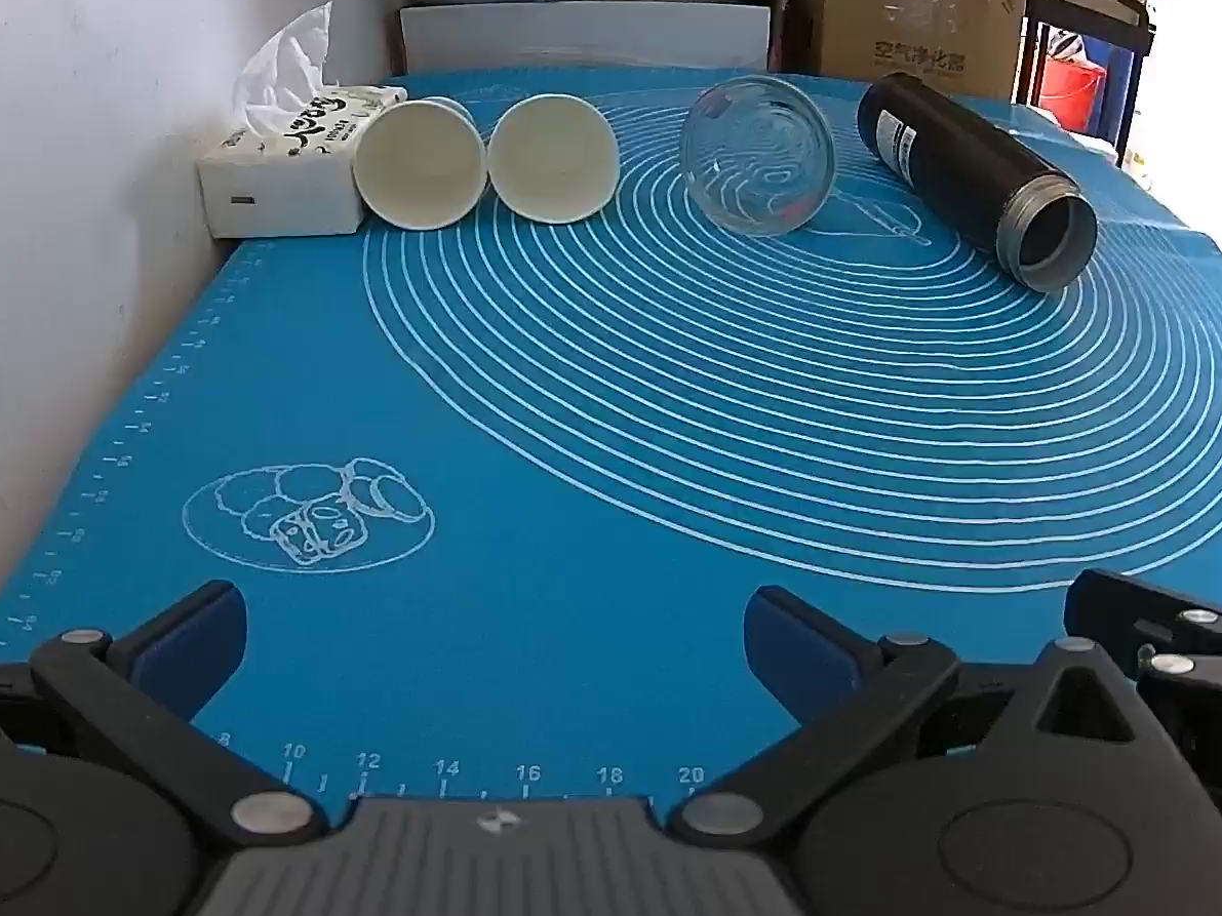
Query: An arrow drawn on the photo from the white paper cup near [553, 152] to the black cylindrical bottle near [987, 185] points which way horizontally, left or right?
[1] left
[2] right
Result: [2] right
Query: With 12 o'clock as straight ahead, which is closer to the direction of the tissue box near [285, 185] for a viewer in front of the camera looking back at it: 3 o'clock or 9 o'clock?
[1] 9 o'clock
[2] 3 o'clock
Result: [2] 3 o'clock
